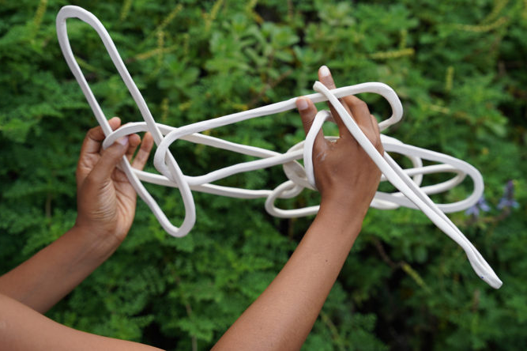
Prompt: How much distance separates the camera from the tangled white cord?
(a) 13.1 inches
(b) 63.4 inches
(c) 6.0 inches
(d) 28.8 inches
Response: (d) 28.8 inches

